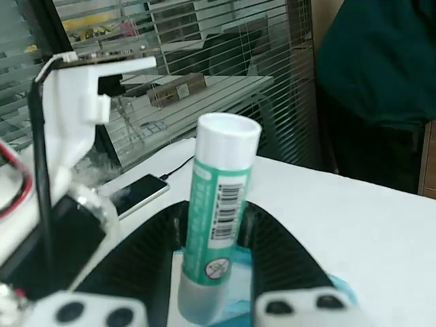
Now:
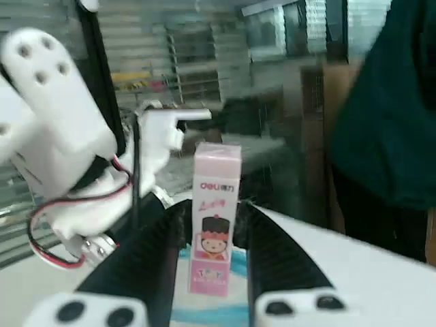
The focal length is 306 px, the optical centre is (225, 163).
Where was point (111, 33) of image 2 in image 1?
out of view
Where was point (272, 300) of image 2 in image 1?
on the gripper
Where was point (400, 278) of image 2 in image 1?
[409, 221]
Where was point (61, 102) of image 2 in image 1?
out of view
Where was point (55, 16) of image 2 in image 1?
out of view
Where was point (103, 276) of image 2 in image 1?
on the gripper
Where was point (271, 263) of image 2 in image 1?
on the gripper
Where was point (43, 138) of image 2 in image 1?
out of view
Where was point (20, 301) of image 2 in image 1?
hidden
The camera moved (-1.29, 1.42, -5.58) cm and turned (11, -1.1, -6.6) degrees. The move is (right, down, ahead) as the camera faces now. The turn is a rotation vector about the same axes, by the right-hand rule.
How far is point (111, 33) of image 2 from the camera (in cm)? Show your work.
Match in image 1: out of view, so can't triangulate
Depth ≈ 70.1 cm
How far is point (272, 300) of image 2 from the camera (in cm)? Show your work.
Match in image 1: it moves with the camera, so can't triangulate
Depth ≈ 7.7 cm
